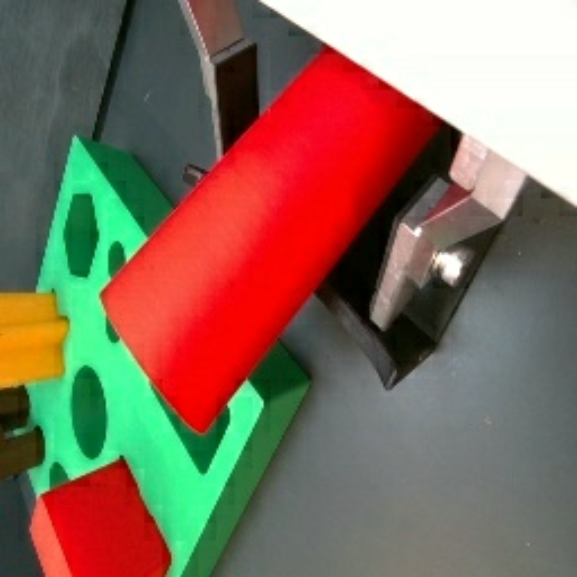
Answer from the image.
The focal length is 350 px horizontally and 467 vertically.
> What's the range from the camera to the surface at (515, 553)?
16.0cm
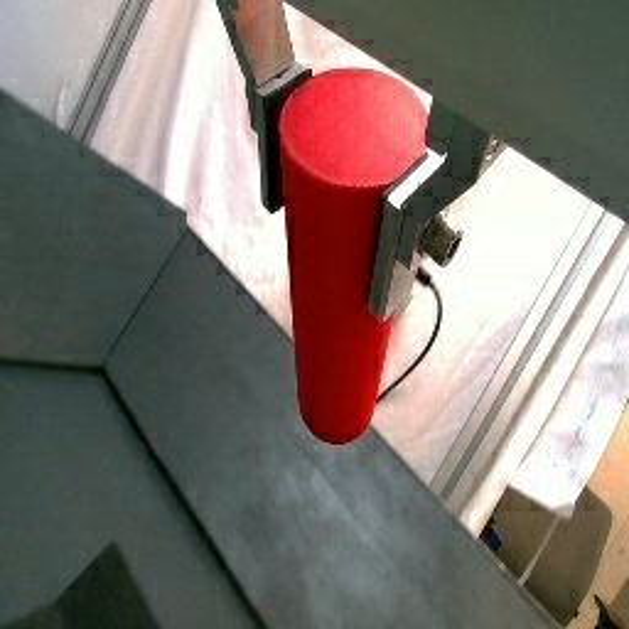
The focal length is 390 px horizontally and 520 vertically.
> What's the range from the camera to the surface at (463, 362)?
52.6cm
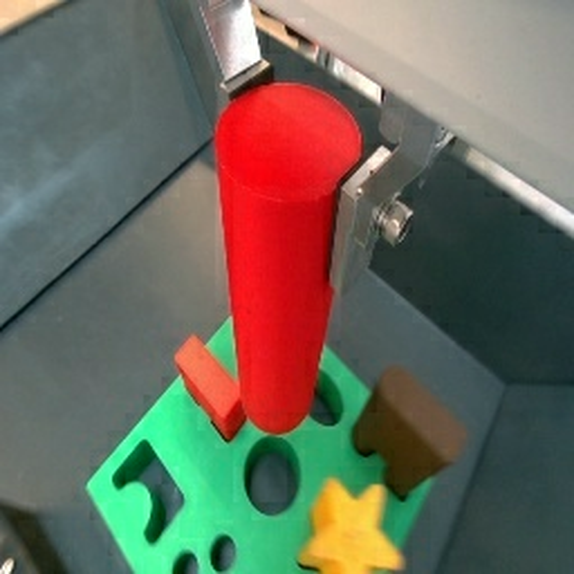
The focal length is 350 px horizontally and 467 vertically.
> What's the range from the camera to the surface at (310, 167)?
11.3cm
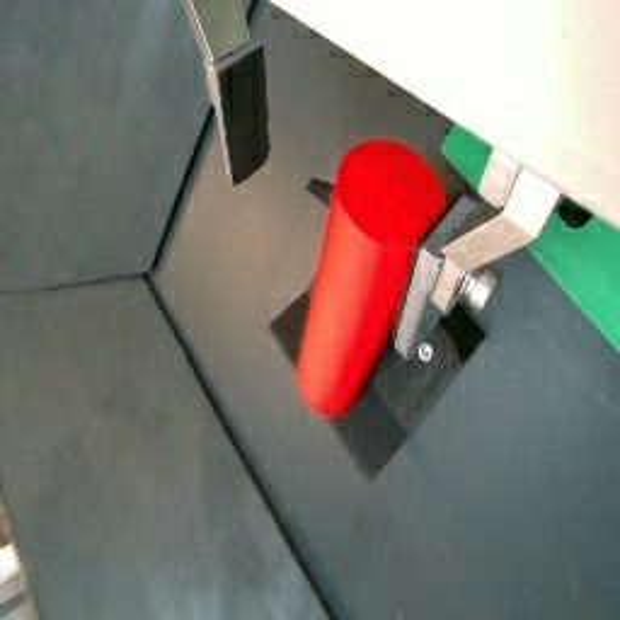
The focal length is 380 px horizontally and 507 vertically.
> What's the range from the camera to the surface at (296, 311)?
31.5cm
